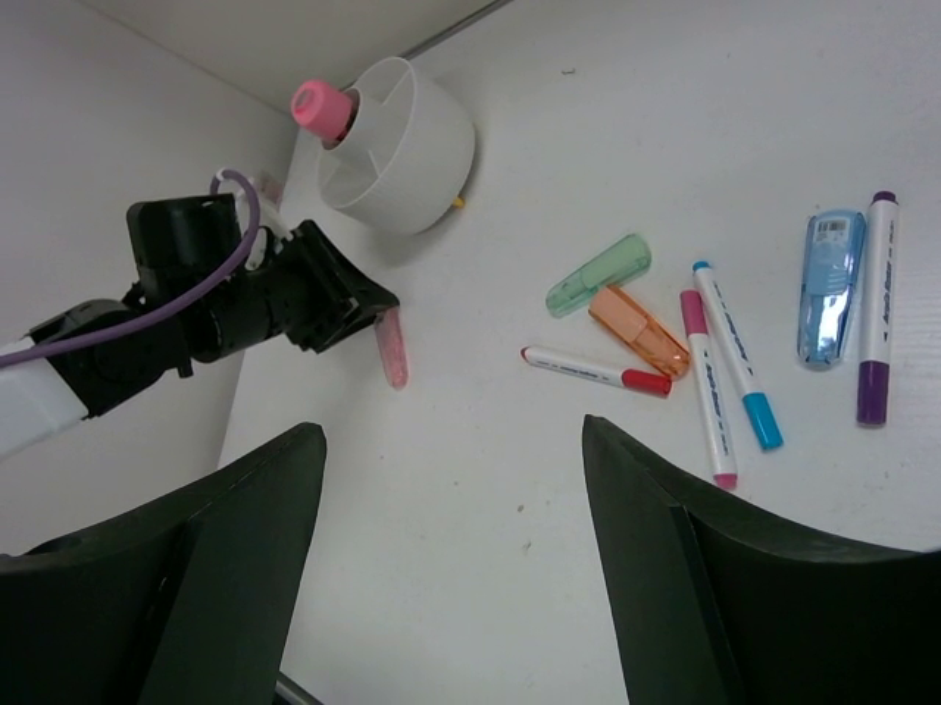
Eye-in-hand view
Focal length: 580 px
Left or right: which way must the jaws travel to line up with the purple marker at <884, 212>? Right.
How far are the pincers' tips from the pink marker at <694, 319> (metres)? I'd put it at 0.26 metres.
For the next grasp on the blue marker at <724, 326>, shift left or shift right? Pretty sure it's right.
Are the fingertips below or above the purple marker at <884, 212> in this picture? The fingertips appear below the purple marker at <884, 212> in the picture.
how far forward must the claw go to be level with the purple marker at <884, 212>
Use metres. Around 0.17 metres to go.
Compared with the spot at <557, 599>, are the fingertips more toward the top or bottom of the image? The fingertips are nearer the top of the image than the spot at <557, 599>.
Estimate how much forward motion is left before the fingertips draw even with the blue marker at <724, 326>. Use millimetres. Approx. 154 millimetres.
